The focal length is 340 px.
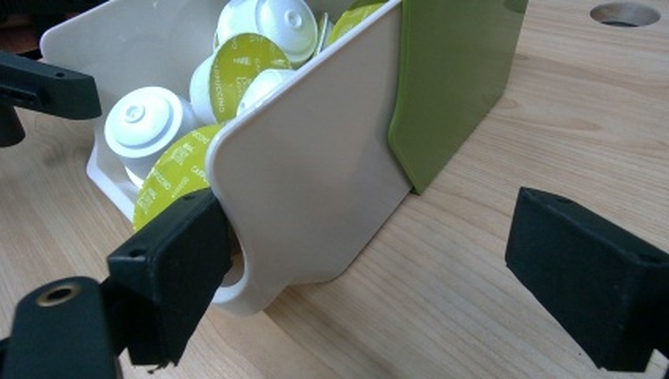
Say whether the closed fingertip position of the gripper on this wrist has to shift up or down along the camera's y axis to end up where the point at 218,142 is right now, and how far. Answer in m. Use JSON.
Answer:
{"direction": "up", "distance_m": 0.017}

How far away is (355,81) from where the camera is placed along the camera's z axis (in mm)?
100

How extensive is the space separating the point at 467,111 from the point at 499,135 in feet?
0.129

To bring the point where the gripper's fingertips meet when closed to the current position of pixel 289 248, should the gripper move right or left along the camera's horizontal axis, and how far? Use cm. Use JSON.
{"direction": "left", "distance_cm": 2.4}

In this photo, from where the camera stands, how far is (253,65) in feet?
0.507

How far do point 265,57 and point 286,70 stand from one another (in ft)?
0.037

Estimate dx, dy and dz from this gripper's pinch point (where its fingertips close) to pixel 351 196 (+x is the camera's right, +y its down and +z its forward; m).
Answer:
(-0.002, -0.003, 0.029)

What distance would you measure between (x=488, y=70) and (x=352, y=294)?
0.491 feet

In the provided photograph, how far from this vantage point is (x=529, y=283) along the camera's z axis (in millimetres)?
86

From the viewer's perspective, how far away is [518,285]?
0.521ft

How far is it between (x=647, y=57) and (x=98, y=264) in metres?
0.405

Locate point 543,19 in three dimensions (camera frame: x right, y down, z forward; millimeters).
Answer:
(194, -157, 315)

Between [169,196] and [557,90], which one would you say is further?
[557,90]

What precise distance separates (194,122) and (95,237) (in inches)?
4.69

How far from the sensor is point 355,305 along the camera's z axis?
6.45 inches

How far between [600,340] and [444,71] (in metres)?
0.120

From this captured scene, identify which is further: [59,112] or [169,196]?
[59,112]

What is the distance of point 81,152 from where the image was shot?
0.931 feet

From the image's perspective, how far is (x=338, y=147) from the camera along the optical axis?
0.360ft

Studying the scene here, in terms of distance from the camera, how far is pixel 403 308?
0.525 ft

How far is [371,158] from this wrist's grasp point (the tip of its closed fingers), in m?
0.038

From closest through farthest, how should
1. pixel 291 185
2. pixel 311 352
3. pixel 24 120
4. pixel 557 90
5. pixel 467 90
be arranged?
1. pixel 291 185
2. pixel 311 352
3. pixel 467 90
4. pixel 557 90
5. pixel 24 120

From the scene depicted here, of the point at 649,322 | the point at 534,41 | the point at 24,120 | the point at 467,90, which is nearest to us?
the point at 649,322

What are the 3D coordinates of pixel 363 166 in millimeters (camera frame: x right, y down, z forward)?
(12, -9, 139)

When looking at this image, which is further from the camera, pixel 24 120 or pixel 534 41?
pixel 24 120

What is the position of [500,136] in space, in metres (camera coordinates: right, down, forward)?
(0.109, -0.034, 0.223)

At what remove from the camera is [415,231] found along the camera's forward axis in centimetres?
18.6
